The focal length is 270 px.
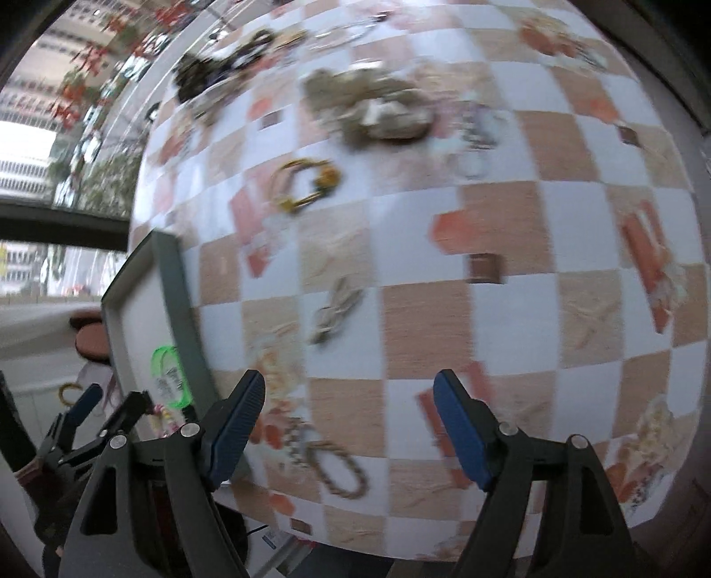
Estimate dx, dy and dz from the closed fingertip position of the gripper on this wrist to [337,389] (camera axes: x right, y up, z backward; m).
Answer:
(-0.009, -0.029, -0.074)

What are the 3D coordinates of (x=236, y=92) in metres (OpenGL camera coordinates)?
(-0.146, 0.276, -0.255)

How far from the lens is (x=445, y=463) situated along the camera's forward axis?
171 millimetres

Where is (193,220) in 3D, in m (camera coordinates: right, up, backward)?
(-0.177, 0.095, -0.267)

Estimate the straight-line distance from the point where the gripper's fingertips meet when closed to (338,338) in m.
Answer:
0.074

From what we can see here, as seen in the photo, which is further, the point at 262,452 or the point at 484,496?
the point at 262,452

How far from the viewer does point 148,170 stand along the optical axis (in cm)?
32.0

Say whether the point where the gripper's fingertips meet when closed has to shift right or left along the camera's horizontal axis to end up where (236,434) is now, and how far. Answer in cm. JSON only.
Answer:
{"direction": "left", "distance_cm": 3.7}

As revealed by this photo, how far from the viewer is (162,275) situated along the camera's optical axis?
0.781 ft

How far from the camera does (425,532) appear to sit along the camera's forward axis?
0.563 feet

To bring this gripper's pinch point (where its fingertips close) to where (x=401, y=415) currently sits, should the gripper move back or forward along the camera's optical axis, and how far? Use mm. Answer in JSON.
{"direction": "forward", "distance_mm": 55}

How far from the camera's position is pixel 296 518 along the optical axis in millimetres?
220

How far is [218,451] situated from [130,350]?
39.7cm

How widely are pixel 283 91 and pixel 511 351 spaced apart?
0.326 meters

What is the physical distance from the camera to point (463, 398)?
80 mm

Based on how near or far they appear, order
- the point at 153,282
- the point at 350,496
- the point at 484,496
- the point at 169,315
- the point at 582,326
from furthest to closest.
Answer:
the point at 153,282
the point at 169,315
the point at 350,496
the point at 484,496
the point at 582,326

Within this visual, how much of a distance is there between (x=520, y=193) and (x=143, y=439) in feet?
1.753

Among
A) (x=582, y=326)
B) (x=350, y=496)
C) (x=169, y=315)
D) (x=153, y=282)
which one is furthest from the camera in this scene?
(x=153, y=282)

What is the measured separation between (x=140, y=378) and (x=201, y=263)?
0.226m

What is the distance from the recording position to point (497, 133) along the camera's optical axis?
0.154 metres

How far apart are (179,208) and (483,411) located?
14.17 inches

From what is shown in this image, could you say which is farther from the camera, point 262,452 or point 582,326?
point 262,452

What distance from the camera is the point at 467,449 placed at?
65 mm

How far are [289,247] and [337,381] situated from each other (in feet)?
0.371

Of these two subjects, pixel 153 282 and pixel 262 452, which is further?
pixel 153 282

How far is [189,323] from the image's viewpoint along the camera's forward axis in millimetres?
255

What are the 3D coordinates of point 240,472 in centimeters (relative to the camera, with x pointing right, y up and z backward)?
(-11.6, -18.0, -23.6)
